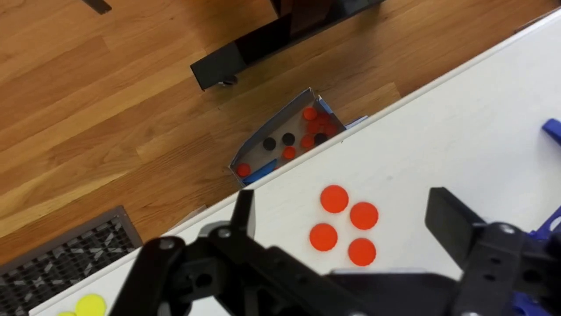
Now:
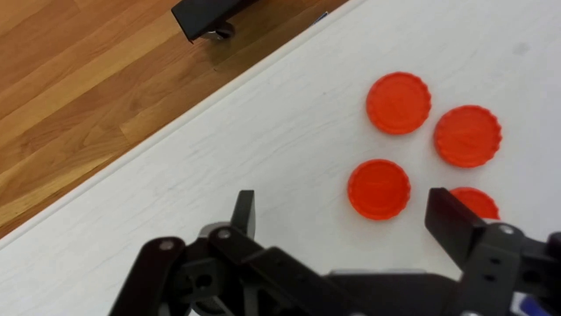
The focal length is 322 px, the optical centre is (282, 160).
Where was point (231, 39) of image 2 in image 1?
[234, 85]
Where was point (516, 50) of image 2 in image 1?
[385, 178]
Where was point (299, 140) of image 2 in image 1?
[288, 212]
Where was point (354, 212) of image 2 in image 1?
[311, 246]
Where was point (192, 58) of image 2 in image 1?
[200, 98]
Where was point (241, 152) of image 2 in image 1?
[261, 215]
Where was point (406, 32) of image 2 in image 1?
[338, 167]
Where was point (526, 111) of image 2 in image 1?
[388, 205]
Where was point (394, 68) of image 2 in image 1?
[332, 182]
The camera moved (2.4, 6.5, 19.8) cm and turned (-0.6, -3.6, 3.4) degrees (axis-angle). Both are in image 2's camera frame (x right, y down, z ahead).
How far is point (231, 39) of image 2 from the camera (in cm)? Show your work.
Match in image 1: (234, 85)
Lens distortion: small
With the camera's turn undone = (234, 85) rotated by (0.6, 3.6, -3.4) degrees = (250, 84)
Disparity in y = 84 - 39 = 45 px
Pixels from centre = 84 - 160 = -76 px
Depth = (focal length × move down - pixels from centre × move ahead) / disparity = (322 × 6.5 - (-76) × 19.8) / 45 = (2093 - (-1504.8)) / 45 = 3597.8 / 45 = 80.0 cm
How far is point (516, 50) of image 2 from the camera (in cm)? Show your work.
Match in image 1: (385, 178)
Lens distortion: small
With the camera's turn undone = (385, 178) rotated by (0.6, 3.6, -3.4) degrees = (409, 168)
Disparity in y = 168 - 50 = 118 px
Pixels from centre = 168 - 160 = 8 px
Depth = (focal length × move down - pixels from centre × move ahead) / disparity = (322 × 6.5 - 8 × 19.8) / 118 = (2093 - 158.4) / 118 = 1934.6 / 118 = 16.4 cm
